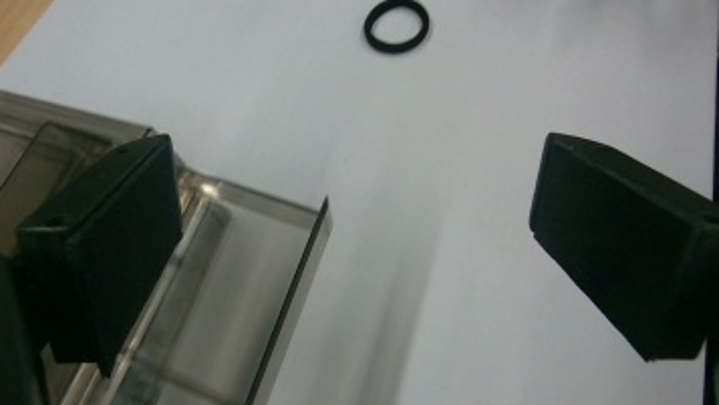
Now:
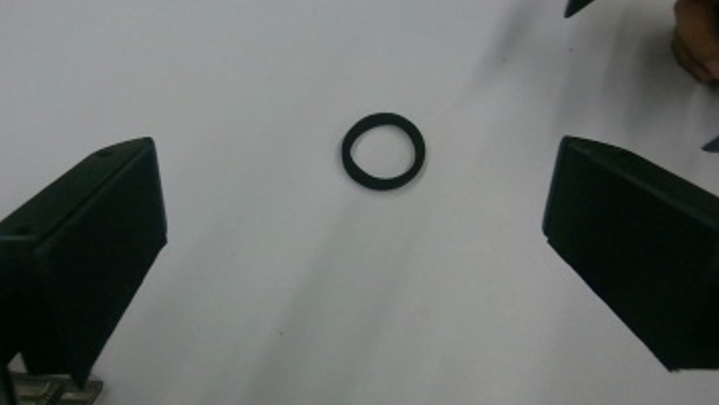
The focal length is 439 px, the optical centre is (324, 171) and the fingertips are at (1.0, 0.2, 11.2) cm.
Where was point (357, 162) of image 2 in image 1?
[377, 36]
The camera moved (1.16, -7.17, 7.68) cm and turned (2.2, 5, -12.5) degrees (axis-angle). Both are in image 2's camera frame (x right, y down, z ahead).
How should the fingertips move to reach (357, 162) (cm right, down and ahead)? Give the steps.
In image 1: (377, 36)
Lens distortion: small
With the camera's turn undone = (377, 36) rotated by (-2.2, -5, 12.5) degrees = (364, 65)
Disparity in y = 65 - 162 = -97 px
Pixels from centre = 65 - 171 = -106 px
Depth = (focal length * move down - pixels from centre * move ahead) / disparity = (439 * (-7.17) - (-106) * 7.68) / (-97) = (-3147.63 - (-814.08)) / (-97) = -2333.55 / (-97) = 24.1 cm
Right of the camera = (x - centre x) * depth / focal length = (357 - 324) * 24.1 / 439 = 1.8 cm
Down from the camera = (y - centre y) * depth / focal length = (162 - 171) * 24.1 / 439 = -0.5 cm
From the fingertips = (right, down, depth) - fingertips = (1.8, -0.5, 24.1) - (1.0, 0.2, 11.2) = (0.8, -0.7, 12.9) cm
Between the fingers? no
